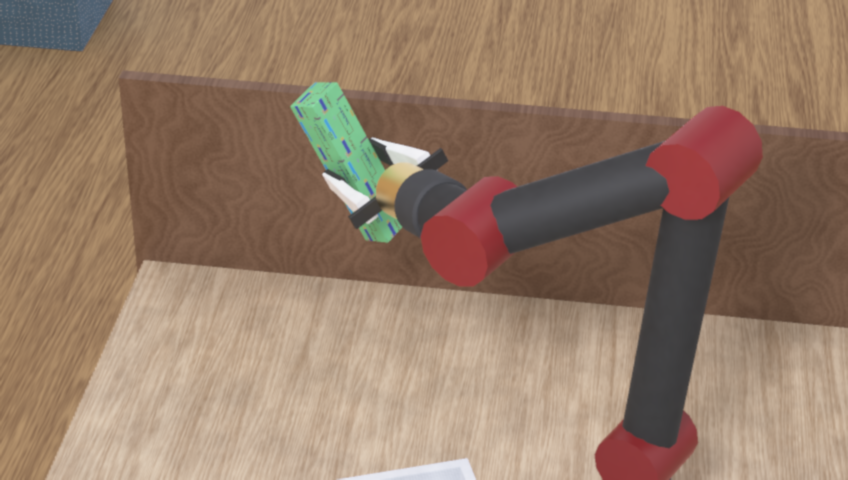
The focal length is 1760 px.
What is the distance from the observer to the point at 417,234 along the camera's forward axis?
1777 mm

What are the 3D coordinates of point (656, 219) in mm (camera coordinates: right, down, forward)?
(299, -26, 2266)

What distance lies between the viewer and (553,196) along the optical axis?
167.0cm

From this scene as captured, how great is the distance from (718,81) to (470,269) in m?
3.084

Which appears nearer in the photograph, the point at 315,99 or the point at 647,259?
the point at 315,99

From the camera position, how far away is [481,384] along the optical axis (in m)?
2.219

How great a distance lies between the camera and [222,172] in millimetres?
2316

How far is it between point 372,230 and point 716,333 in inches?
22.36

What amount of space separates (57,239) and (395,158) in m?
2.260

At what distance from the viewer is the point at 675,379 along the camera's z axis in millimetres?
1785

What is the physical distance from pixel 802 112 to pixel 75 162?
1.844 m

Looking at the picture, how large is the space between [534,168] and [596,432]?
0.347 meters

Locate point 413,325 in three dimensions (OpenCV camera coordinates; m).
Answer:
(-0.014, 0.112, 2.313)

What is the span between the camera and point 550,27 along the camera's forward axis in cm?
487.7

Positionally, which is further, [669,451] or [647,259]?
[647,259]

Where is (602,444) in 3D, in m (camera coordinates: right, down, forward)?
(0.188, 0.216, 1.860)

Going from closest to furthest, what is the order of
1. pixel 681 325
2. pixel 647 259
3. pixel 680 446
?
1. pixel 681 325
2. pixel 680 446
3. pixel 647 259

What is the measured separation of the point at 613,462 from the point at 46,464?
5.999 feet

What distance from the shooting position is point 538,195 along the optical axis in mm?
1677

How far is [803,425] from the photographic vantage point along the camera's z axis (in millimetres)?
2166

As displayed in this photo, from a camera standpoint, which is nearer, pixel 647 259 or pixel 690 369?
pixel 690 369

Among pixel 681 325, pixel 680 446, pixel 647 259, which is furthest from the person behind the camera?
pixel 647 259

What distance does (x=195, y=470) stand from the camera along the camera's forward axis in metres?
2.083
